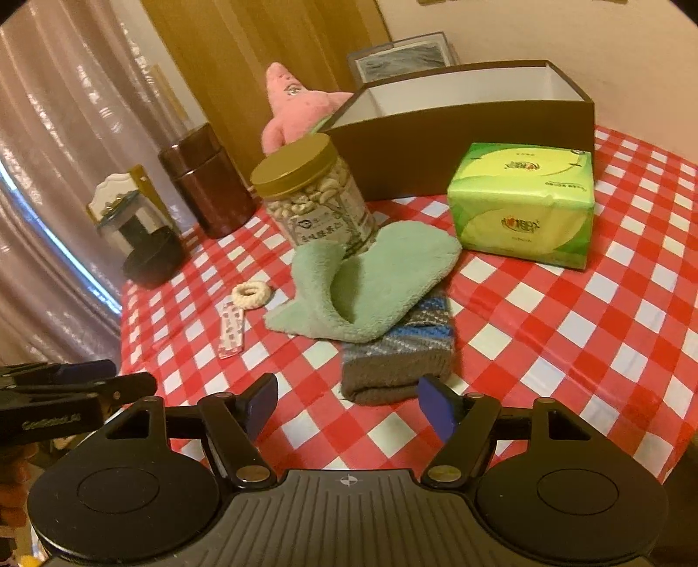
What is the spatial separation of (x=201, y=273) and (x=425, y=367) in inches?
15.98

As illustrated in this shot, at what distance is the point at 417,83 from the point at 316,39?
29.5 centimetres

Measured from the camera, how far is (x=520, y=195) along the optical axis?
229 millimetres

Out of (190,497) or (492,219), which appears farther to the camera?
(492,219)

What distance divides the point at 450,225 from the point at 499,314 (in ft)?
0.451

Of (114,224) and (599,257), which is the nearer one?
(599,257)

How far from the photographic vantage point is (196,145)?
1.461ft

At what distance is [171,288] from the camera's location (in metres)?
0.504

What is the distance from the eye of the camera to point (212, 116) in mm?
552

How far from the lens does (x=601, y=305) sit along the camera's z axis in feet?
0.717

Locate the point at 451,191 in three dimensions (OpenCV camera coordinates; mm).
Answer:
(92, -98, 268)

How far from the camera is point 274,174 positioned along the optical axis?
290 millimetres

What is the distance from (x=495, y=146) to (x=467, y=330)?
0.620 feet

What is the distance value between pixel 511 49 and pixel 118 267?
171.7 cm

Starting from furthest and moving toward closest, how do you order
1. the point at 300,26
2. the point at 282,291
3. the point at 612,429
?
the point at 300,26
the point at 282,291
the point at 612,429

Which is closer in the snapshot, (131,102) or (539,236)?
(539,236)

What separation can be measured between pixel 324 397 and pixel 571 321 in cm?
22.0

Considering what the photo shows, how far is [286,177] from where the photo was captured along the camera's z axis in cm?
28.1

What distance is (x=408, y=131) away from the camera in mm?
336

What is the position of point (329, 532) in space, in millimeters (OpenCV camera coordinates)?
(-3, 37, 42)

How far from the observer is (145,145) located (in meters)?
1.096

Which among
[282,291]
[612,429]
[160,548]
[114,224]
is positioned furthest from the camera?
[114,224]

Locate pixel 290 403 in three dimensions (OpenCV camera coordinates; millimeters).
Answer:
(-51, 90, 278)
